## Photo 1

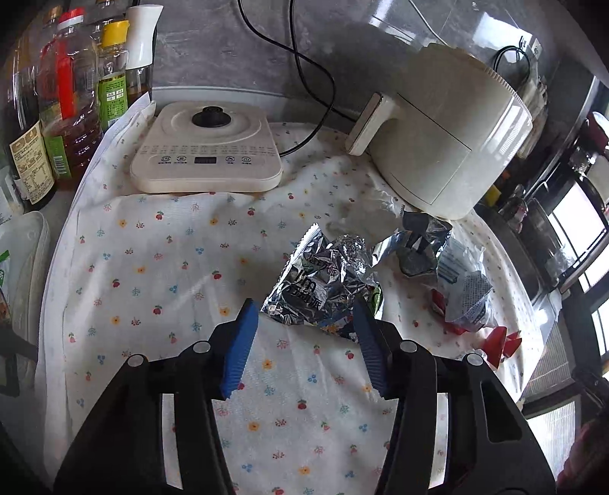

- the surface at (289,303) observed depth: 172 millimeters
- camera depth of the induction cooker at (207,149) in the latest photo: 235 millimeters
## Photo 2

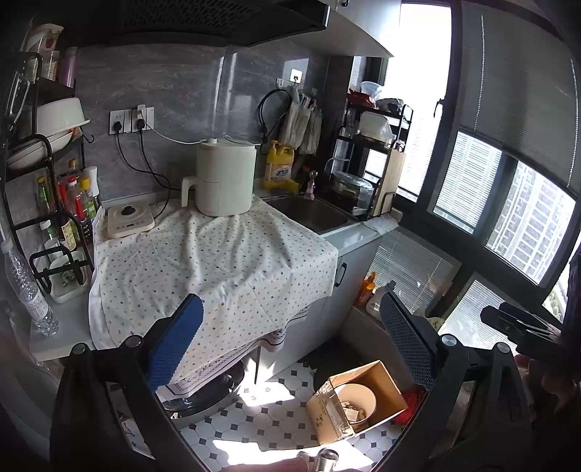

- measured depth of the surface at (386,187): 878 millimeters
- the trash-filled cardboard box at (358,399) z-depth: 878 millimeters
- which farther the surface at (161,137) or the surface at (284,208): the surface at (284,208)
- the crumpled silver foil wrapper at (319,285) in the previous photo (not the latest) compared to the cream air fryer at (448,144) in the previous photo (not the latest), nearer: the crumpled silver foil wrapper
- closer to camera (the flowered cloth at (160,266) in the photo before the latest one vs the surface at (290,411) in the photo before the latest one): the surface at (290,411) in the photo before the latest one
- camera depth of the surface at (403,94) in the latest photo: 859 millimeters
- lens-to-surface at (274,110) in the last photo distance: 945 millimeters
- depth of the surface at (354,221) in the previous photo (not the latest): 248 millimeters
